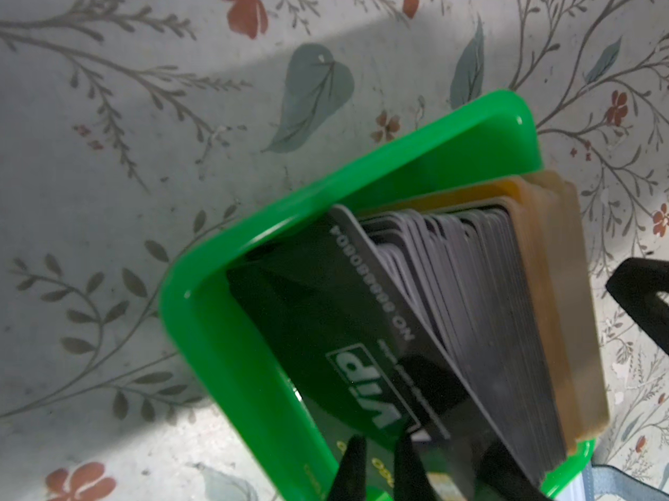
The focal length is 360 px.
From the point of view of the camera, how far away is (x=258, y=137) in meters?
0.106

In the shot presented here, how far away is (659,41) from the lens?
0.158 meters

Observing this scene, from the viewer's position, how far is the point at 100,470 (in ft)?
0.351

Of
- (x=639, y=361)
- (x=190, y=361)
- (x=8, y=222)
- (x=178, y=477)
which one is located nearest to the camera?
(x=190, y=361)

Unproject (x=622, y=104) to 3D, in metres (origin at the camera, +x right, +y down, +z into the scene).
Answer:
(0.138, -0.066, 0.156)

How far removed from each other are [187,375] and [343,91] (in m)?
0.093

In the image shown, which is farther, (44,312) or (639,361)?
(639,361)

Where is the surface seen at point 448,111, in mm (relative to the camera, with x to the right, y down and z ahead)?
(42, -47, 125)

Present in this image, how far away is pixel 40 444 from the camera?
101 millimetres

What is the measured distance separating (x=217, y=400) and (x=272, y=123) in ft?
0.232

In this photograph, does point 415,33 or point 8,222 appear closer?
point 8,222

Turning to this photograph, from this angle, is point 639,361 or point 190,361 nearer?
point 190,361

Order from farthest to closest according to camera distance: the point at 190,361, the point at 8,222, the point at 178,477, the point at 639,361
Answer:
the point at 639,361
the point at 178,477
the point at 8,222
the point at 190,361

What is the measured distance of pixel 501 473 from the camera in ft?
0.242

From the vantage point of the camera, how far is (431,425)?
0.256 feet

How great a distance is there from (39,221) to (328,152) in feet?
0.242

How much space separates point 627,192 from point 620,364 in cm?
9.5

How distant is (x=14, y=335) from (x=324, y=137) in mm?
91

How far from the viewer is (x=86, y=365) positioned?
10.1 cm

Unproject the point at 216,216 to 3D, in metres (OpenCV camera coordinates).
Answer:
(-0.032, -0.009, 0.106)

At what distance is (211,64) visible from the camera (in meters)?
0.099

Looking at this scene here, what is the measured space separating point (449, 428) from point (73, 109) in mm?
110

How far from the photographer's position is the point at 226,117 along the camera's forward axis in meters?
0.102
